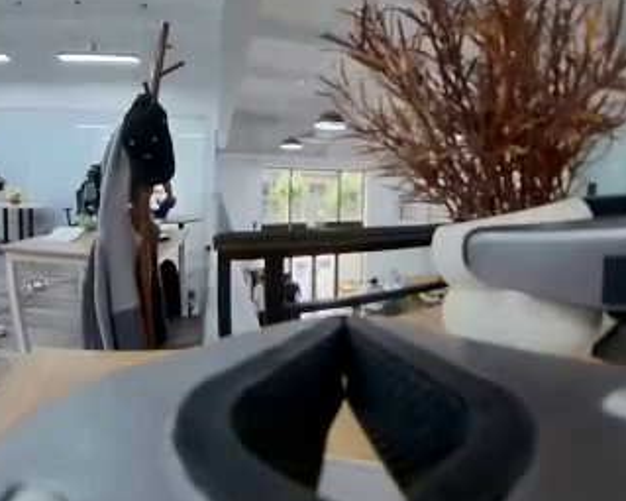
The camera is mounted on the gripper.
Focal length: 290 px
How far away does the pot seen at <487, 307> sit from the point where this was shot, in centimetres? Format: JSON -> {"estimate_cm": 14.2}
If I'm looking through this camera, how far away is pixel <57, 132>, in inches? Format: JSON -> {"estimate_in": 149.7}
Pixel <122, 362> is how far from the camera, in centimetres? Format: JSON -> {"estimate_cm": 62.4}
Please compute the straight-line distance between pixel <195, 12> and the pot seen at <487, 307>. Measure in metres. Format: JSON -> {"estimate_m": 4.779}
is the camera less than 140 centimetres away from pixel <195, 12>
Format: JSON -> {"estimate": false}
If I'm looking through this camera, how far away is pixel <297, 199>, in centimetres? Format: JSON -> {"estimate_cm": 640.4}
